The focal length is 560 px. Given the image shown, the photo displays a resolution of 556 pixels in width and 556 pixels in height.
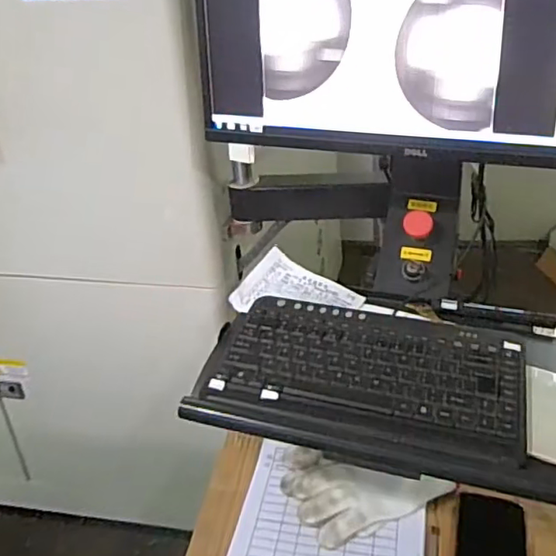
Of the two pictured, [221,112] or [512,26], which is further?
[221,112]

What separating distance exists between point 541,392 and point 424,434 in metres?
0.13

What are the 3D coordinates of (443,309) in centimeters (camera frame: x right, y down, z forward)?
(20.0, 3.3, 68.5)

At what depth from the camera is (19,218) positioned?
1.04 meters

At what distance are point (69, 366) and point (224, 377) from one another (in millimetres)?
752

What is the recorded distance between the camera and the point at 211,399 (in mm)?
621

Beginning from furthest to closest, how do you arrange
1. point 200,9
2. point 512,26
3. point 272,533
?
point 272,533
point 200,9
point 512,26

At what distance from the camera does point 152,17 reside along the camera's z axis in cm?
72.5

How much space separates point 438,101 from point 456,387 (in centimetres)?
30.6

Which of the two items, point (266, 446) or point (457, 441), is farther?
point (266, 446)

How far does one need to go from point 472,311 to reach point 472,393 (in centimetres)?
13.3

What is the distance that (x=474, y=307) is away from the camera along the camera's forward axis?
675mm

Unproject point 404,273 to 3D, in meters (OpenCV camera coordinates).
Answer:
(0.169, -0.010, 0.746)

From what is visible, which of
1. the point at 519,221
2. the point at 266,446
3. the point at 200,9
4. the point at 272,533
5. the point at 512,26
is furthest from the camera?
the point at 519,221

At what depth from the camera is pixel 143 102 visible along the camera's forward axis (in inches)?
31.90

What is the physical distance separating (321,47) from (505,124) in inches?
9.04

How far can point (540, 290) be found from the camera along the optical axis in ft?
6.73

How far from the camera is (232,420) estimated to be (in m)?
0.60

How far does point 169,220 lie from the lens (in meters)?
0.90

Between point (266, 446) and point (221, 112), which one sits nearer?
point (221, 112)

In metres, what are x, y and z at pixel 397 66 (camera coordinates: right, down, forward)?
(0.137, -0.243, 0.602)

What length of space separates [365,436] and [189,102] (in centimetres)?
49.8

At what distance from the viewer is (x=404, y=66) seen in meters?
0.60
